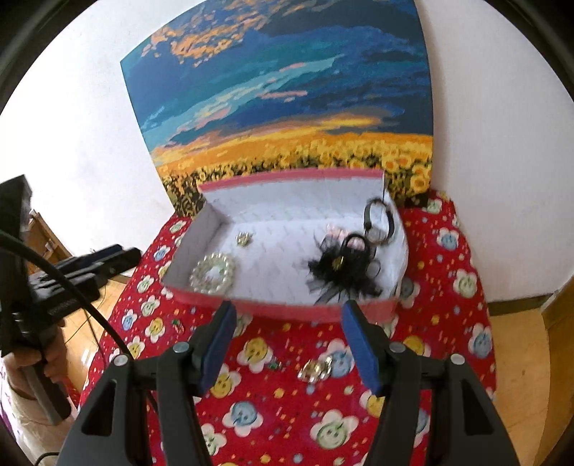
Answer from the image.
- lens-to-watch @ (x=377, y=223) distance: 11.5 inches
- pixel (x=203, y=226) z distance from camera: 13.2 inches
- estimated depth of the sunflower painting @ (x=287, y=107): 9.9 inches
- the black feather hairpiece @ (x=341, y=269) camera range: 8.3 inches
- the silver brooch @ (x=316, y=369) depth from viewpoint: 7.4 inches
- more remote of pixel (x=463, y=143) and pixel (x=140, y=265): pixel (x=140, y=265)
